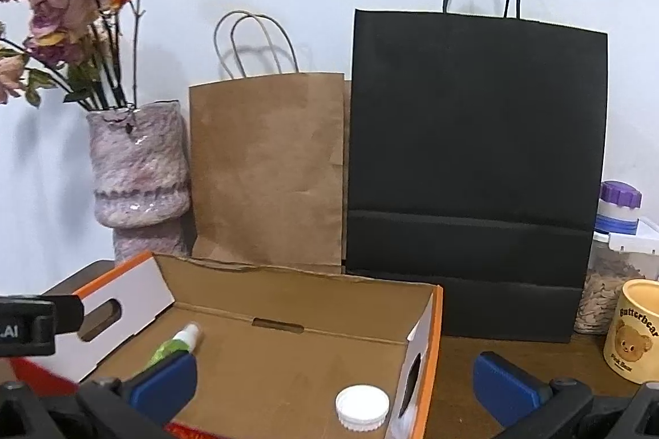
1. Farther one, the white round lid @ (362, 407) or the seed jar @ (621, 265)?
The seed jar.
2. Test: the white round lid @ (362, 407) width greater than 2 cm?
yes
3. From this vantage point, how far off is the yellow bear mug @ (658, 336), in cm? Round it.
Roughly 31 cm from the viewpoint.
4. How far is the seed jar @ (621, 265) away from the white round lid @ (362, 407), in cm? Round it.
About 32 cm.
